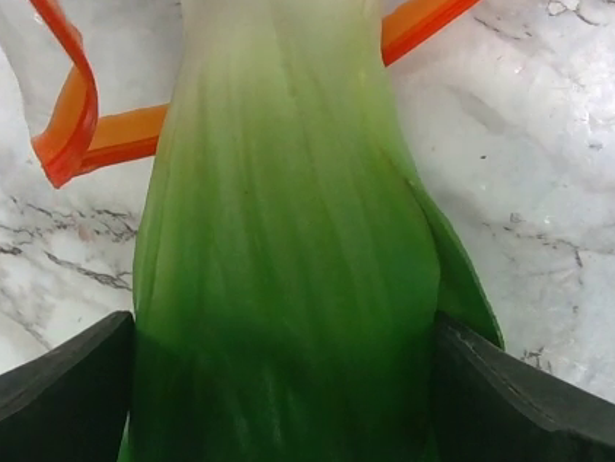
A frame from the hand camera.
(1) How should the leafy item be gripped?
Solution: Gently, to avoid crushing it
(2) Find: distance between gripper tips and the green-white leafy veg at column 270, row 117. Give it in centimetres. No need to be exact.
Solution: 6 centimeters
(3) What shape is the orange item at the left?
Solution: A thin strip, bent and curled
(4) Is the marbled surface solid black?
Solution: No, it's white with dark veins
